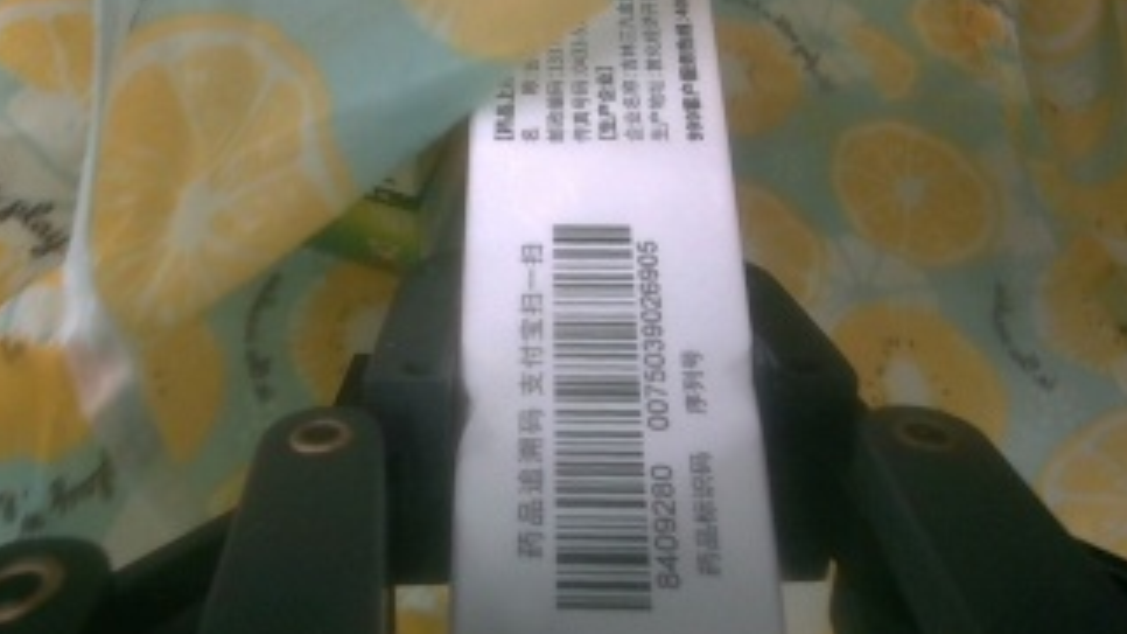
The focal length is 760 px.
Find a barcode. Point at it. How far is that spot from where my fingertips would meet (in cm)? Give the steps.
Where the fingertips would meet: pixel (572, 317), depth ≈ 11.4 cm
Barcode: pixel (603, 544), depth ≈ 6.4 cm
Forward = object depth - fingertip depth = 6.4 - 11.4 = -5.0 cm
Right of the fingertips ≈ -0.2 cm
Down from the fingertips ≈ 1.6 cm
Distance = √(forward² + right² + down²) = √((-5.0)² + (-0.2)² + 1.6²) = 5.3 cm
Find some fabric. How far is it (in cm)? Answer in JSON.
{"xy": [225, 15], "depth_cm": 8.4}
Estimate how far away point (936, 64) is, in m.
0.251
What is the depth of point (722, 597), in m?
0.061
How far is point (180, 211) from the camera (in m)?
0.085
